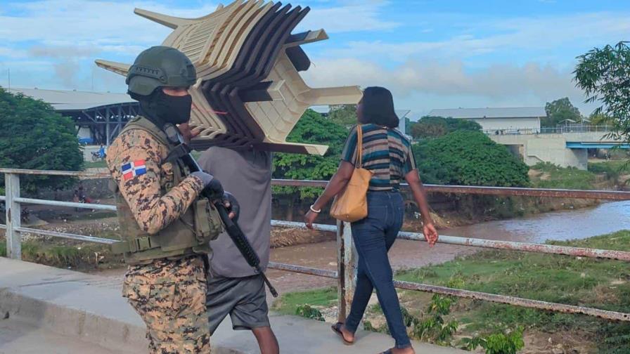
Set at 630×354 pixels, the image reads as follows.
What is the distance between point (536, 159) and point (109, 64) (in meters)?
45.7

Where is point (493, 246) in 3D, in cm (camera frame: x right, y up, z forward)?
(98, -38, 371)

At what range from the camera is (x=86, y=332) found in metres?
4.96

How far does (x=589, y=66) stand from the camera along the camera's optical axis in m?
4.90

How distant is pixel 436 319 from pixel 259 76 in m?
2.35

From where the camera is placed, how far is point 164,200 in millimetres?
2416

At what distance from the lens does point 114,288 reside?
596 centimetres

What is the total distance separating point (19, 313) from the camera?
555cm

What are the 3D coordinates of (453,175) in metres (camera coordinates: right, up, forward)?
(6.29, 0.05, 30.67)

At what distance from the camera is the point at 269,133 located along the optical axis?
3.44 meters

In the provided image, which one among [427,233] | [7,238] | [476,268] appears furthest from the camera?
[476,268]

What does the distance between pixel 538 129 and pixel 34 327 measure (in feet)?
208

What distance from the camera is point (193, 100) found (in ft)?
10.6

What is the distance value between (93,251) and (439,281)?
10227mm

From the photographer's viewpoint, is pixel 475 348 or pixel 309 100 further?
pixel 475 348

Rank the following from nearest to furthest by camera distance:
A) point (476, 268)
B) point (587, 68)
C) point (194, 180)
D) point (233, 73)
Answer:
point (194, 180)
point (233, 73)
point (587, 68)
point (476, 268)

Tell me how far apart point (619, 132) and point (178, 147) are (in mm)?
3880

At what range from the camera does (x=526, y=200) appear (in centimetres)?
2938

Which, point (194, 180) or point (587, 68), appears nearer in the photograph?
point (194, 180)

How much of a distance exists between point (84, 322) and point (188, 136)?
8.98 feet

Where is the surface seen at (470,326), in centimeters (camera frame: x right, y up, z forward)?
(154, -149, 673)

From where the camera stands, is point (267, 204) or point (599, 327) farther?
point (599, 327)

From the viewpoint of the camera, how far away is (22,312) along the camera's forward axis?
5523 millimetres
